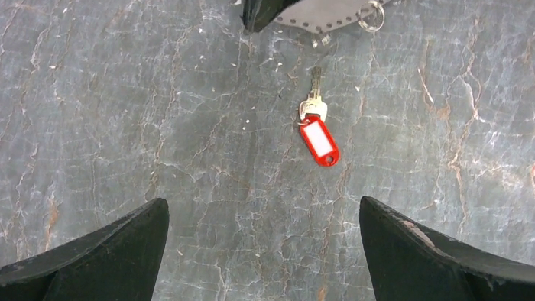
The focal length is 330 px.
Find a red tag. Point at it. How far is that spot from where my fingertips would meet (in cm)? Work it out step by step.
Where the fingertips would meet: at (262, 205), depth ≈ 14.9 cm
Red tag: at (314, 131), depth ≈ 29.3 cm
Ahead = object depth - fingertip depth = 29.3 - 14.9 = 14.4 cm
Right of the fingertips ≈ 4.4 cm
Down from the fingertips ≈ -4.7 cm
Straight-line distance = √(ahead² + right² + down²) = √(14.4² + 4.4² + (-4.7)²) = 15.8 cm
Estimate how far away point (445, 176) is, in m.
0.283
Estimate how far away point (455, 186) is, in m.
0.282
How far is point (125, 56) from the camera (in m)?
0.321
